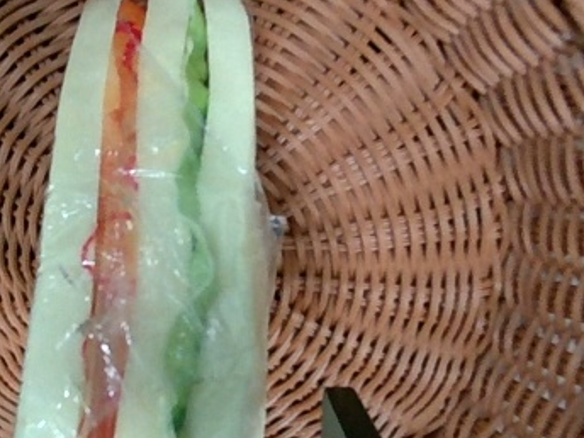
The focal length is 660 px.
Which is nearest the camera out of the spot at pixel (x=180, y=425) and the spot at pixel (x=459, y=386)? Answer: The spot at pixel (x=180, y=425)
depth of the spot at pixel (x=464, y=167)
(Unit: centimeters) Write numbers in words. Answer: Twenty-one centimetres
If I'm looking through this camera, how far away is the spot at pixel (x=318, y=14)? (Unit: centimeters) Write numbers in words. Answer: Twenty centimetres
Give me the depth of the spot at pixel (x=272, y=51). (Unit: centimeters) Write numbers in words. Answer: Twenty centimetres
Where along the depth axis is the spot at pixel (x=387, y=153), counting from the camera? (Unit: centimeters) Write numbers in words. Answer: Twenty-one centimetres
